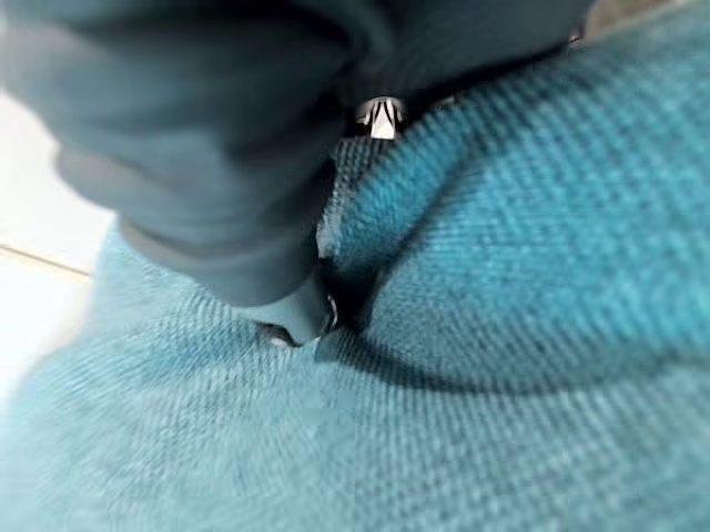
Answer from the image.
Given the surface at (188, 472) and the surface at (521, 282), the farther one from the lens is the surface at (188, 472).
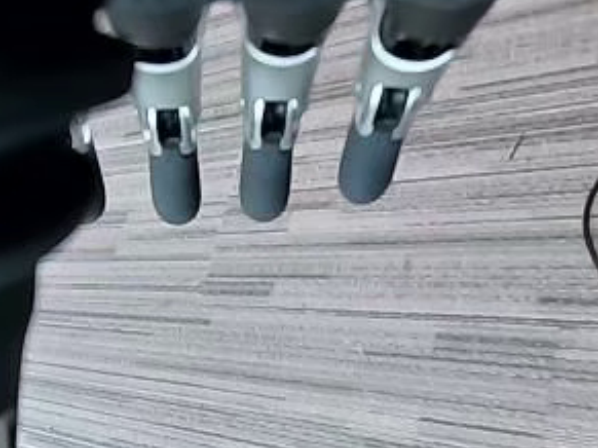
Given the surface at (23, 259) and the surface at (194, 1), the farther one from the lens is the surface at (194, 1).
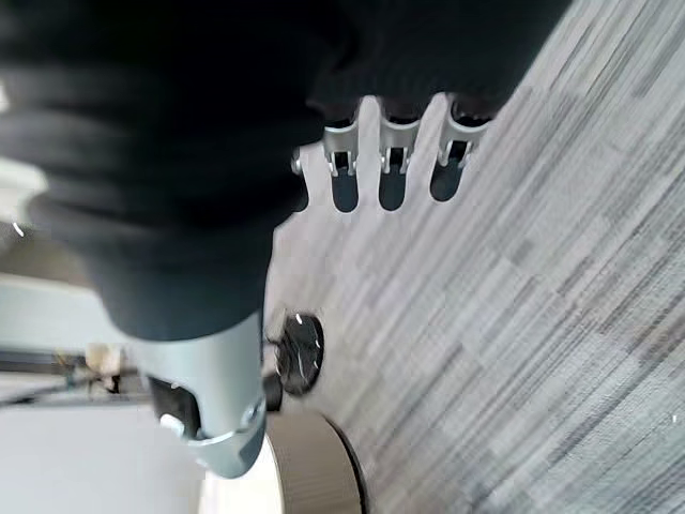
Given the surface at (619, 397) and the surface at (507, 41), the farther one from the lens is the surface at (619, 397).
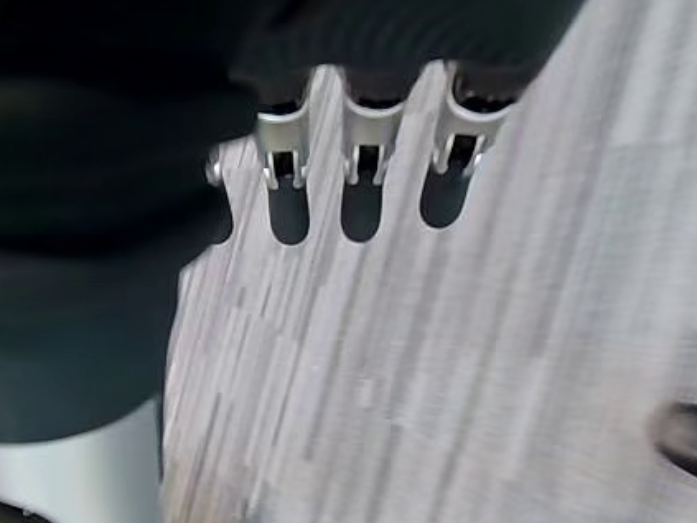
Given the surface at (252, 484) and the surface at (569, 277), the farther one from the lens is the surface at (252, 484).
